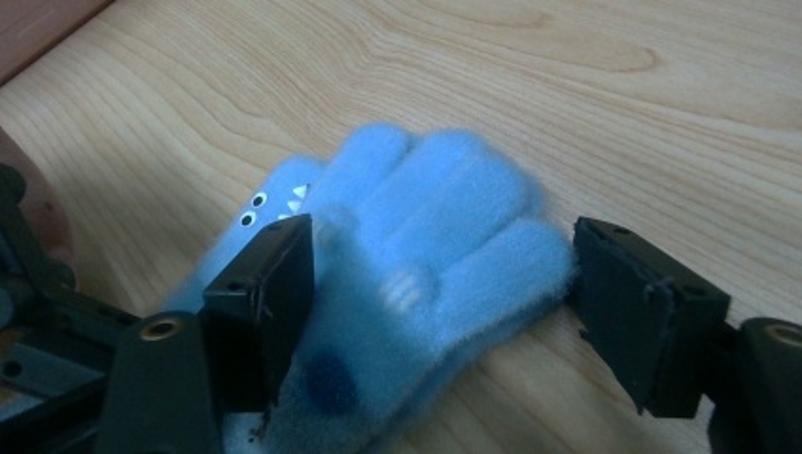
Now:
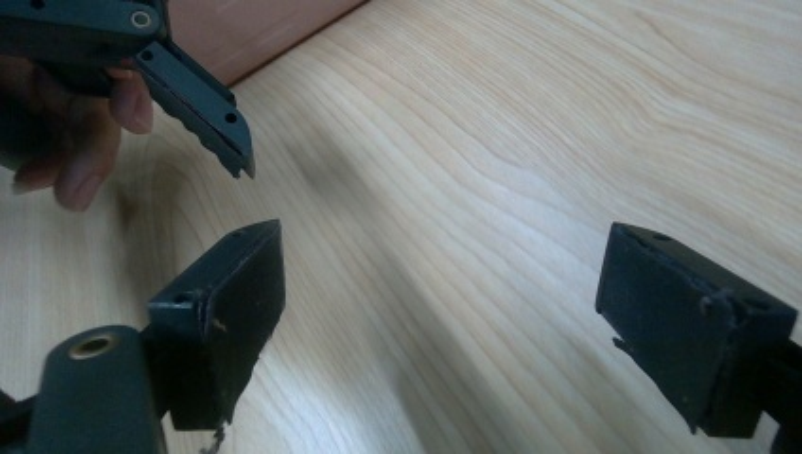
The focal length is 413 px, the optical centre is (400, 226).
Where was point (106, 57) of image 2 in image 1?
out of view
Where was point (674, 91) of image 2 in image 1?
[390, 26]
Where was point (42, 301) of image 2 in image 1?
out of view
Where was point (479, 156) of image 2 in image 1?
[227, 113]
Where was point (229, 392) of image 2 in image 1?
on the gripper
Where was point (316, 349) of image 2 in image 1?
hidden
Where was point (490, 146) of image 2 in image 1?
[237, 102]
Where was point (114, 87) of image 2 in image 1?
moved
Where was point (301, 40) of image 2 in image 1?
[77, 26]
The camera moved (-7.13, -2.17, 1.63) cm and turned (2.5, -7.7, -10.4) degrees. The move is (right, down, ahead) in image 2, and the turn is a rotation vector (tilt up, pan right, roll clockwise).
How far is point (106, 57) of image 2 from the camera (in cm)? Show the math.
Match in image 1: out of view, so can't triangulate
Depth ≈ 11.9 cm
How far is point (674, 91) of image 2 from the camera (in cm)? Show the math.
Match in image 1: (390, 26)
Lens distortion: small
Corrected for the turn = (390, 26) rotated by (-2.5, 7.7, 10.4) degrees = (480, 52)
Disparity in x = 480 - 674 = -194 px
Pixels from centre = 480 - 400 = 80 px
Depth = (focal length * move right - pixels from centre * move ahead) / disparity = (413 * (-7.13) - 80 * 1.63) / (-194) = (-2944.69 - 130.4) / (-194) = -3075.09 / (-194) = 15.9 cm
